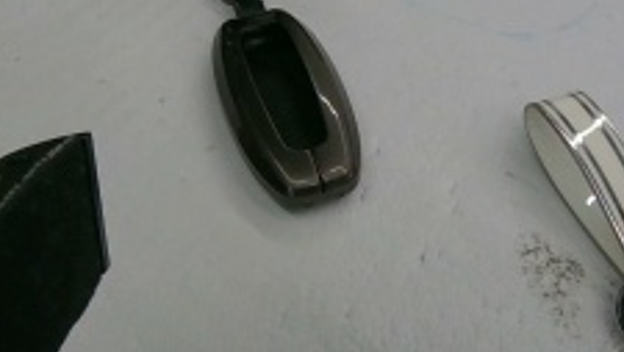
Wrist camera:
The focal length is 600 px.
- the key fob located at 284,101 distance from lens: 19.9 centimetres
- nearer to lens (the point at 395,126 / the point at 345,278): the point at 345,278
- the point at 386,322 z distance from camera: 16.7 centimetres
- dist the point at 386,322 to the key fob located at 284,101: 7.8 centimetres
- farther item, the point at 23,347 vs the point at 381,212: the point at 381,212
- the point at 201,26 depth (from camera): 24.9 centimetres
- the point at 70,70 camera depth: 23.4 centimetres
